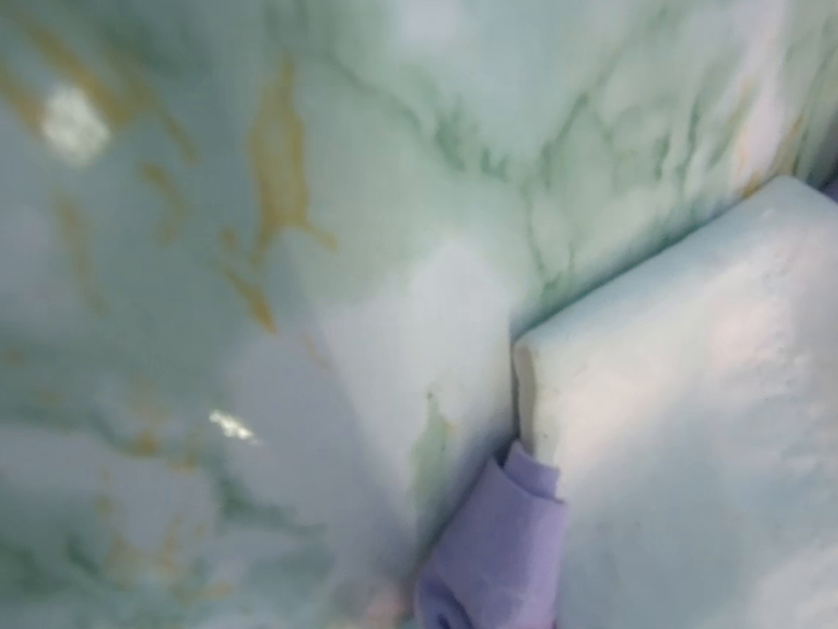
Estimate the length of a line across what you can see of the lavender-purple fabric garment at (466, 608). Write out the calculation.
Physical size ≈ 2.5 cm
Opposite edges: (414, 610), (555, 607)
Size in pixels = √((555 − 414)² + (610 − 607)²) = 141 px
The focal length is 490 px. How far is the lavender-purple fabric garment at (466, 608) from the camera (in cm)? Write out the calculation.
Distance = focal length × physical size / size in pixels = 490 × 2.5 / 141 = 8.7 cm
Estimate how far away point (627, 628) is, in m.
0.09
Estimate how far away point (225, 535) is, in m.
0.06
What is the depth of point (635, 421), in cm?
8.6
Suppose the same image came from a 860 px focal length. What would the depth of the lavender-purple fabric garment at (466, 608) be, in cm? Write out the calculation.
Distance = focal length × physical size / size in pixels = 860 × 2.5 / 141 = 15.2 cm
